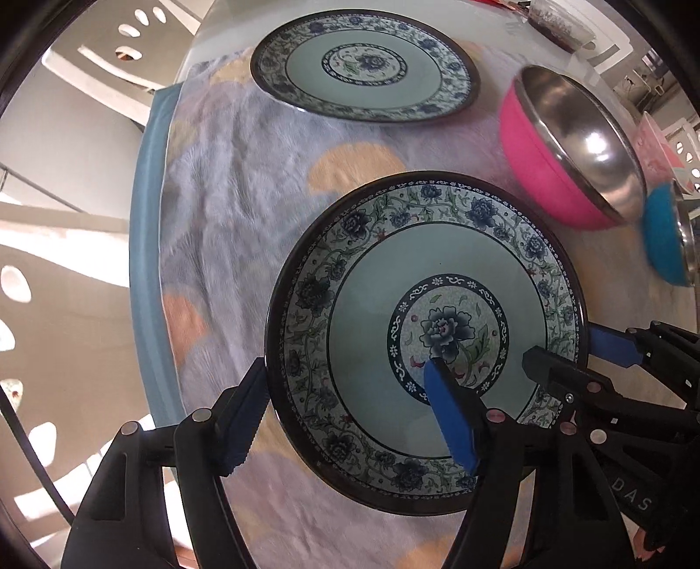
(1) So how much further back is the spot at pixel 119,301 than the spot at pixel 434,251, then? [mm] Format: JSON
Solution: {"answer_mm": 110}
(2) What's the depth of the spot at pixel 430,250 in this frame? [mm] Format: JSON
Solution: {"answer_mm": 139}
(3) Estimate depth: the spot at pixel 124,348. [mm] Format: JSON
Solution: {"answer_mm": 236}
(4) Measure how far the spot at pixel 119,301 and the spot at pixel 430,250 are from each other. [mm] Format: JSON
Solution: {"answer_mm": 351}
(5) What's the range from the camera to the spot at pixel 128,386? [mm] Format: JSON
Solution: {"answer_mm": 221}
